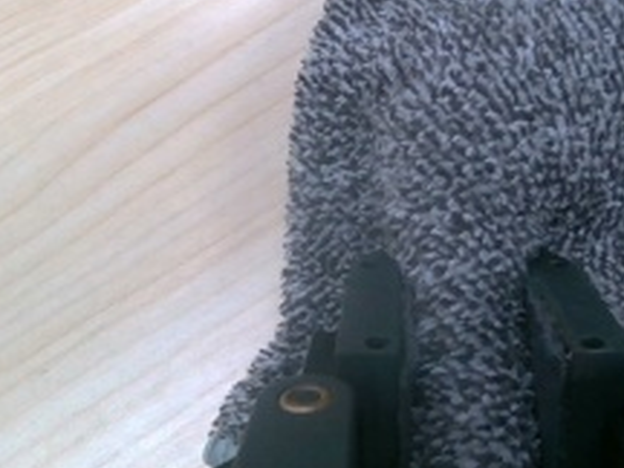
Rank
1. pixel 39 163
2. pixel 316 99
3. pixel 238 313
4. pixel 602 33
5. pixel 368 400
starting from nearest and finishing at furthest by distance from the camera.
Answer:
pixel 368 400
pixel 602 33
pixel 316 99
pixel 238 313
pixel 39 163

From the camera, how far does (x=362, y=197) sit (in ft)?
0.343

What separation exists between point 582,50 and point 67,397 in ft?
0.418

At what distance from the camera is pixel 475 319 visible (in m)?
0.090

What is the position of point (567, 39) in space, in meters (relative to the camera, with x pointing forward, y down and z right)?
(0.099, -0.032, 0.042)

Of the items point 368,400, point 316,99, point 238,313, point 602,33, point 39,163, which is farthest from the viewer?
point 39,163

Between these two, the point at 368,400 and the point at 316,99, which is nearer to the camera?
the point at 368,400

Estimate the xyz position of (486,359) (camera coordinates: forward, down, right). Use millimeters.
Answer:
(87, 18, 25)

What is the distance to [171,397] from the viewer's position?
14.3 centimetres

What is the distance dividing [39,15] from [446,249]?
0.145 meters

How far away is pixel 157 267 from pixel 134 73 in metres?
0.055

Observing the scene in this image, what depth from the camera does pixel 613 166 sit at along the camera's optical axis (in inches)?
3.68

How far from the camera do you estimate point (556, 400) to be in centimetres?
7.3

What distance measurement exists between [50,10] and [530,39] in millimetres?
139

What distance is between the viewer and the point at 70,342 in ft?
0.495

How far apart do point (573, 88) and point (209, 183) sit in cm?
9.3

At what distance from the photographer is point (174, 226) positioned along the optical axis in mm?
158

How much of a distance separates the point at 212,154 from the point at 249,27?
39mm

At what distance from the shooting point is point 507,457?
8.1 cm

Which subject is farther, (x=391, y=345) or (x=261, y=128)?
(x=261, y=128)

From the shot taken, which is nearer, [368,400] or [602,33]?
[368,400]

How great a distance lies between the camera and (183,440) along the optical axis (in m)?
0.139

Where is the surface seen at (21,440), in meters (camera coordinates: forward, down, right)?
(0.145, 0.045, -0.063)
